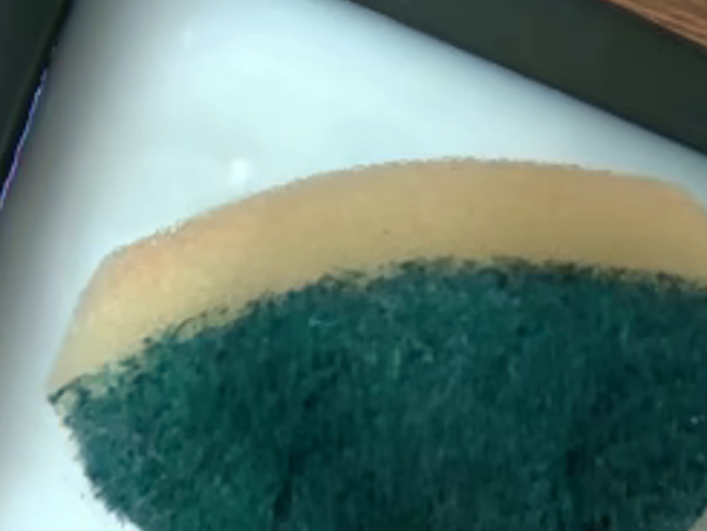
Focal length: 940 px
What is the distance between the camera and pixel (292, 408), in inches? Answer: 2.7 in.
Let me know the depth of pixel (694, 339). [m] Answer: 0.069 m.
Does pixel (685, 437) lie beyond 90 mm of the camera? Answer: Nope.
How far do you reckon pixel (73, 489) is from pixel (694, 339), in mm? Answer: 146 mm.
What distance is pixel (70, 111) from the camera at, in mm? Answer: 182 mm.
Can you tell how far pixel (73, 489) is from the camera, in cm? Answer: 18.6 cm.
